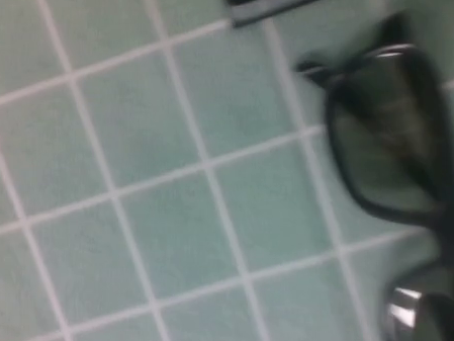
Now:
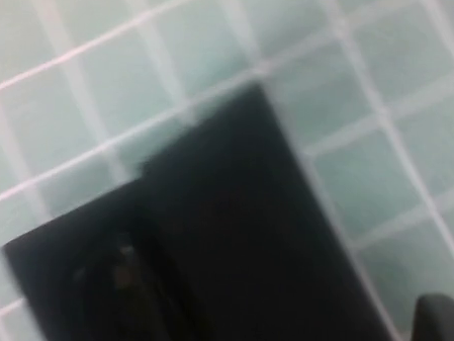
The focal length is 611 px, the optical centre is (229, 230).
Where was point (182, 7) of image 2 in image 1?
out of view
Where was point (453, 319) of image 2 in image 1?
on the gripper
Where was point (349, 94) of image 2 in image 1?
out of view
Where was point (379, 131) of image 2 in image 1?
out of view
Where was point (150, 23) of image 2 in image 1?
out of view
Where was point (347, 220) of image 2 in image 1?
out of view
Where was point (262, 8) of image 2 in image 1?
out of view
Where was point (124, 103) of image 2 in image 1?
out of view
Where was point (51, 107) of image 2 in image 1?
out of view
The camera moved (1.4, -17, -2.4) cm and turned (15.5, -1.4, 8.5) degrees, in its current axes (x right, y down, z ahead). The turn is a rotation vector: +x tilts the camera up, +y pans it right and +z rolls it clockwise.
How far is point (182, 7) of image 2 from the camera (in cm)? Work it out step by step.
Match in image 1: out of view, so can't triangulate
Depth by eye ≈ 30.9 cm
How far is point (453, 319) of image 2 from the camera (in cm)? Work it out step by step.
Match in image 1: it moves with the camera, so can't triangulate
Depth by eye ≈ 10.0 cm
